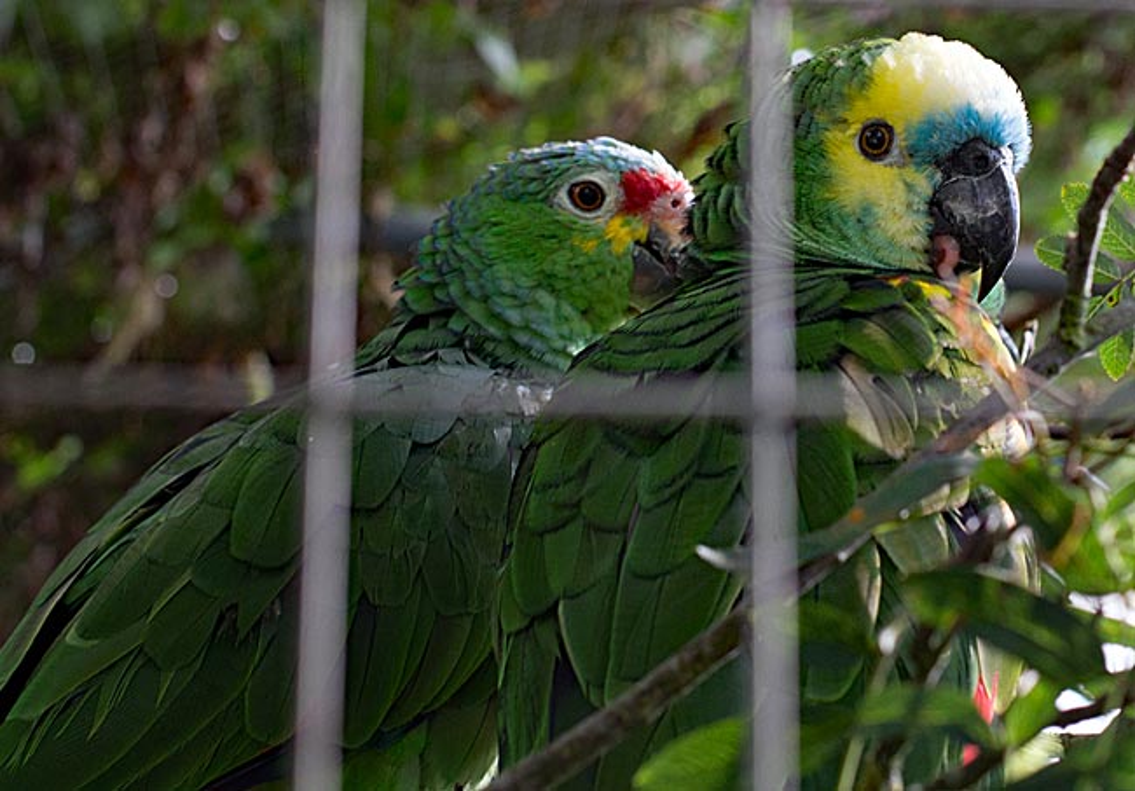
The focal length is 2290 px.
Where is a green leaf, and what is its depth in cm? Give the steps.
Location: (1010, 620)
Endpoints: (908, 578), (1102, 660)
Span in pixels = sqrt((1102 - 908)**2 + (660 - 578)**2) = 211 px
Physical span ~ 4.2 cm
Distance = focal length * physical span / span in pixels = 2290 * 4.2 / 211 = 45.6 cm
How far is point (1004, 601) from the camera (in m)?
0.457
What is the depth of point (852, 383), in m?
0.635
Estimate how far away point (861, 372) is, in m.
0.641
